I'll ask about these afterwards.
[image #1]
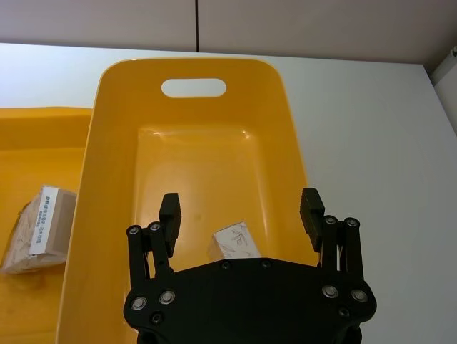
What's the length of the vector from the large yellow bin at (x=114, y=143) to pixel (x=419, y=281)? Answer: Approximately 412 millimetres.
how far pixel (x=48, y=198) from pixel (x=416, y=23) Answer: Just about 570 millimetres.
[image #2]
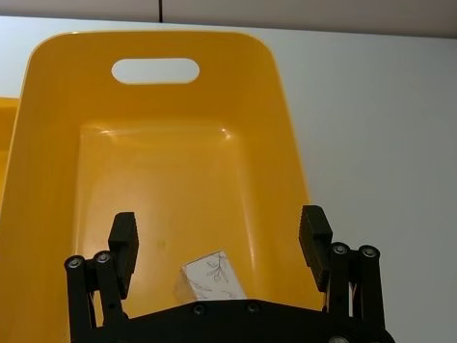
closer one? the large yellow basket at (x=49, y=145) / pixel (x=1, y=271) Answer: Looks like pixel (x=1, y=271).
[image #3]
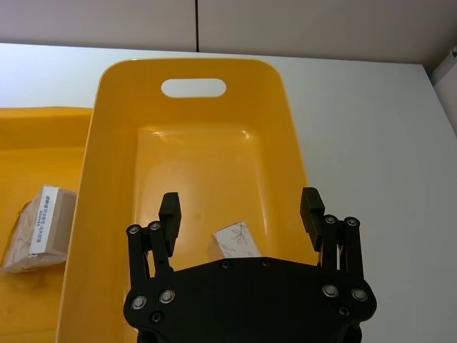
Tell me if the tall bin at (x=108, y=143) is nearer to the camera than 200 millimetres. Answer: No.
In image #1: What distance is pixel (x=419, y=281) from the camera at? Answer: Roughly 350 millimetres from the viewpoint.
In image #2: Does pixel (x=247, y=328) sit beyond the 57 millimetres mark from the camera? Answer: Yes.
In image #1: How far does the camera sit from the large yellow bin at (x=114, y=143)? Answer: I'd say 328 millimetres.
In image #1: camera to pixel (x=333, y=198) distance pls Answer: I'd say 388 millimetres.
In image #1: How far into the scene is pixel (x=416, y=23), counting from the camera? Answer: Estimated at 449 millimetres.
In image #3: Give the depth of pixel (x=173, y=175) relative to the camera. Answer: Roughly 377 millimetres from the viewpoint.
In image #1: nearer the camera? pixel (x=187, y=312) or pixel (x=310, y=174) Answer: That would be pixel (x=187, y=312).
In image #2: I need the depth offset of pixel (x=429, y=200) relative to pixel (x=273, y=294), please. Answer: It's 94 millimetres deeper.
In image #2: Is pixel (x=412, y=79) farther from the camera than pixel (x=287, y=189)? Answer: Yes.
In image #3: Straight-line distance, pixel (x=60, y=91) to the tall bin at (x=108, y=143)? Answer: ~227 millimetres
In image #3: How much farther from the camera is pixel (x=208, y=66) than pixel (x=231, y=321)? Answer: Around 223 millimetres, I think.
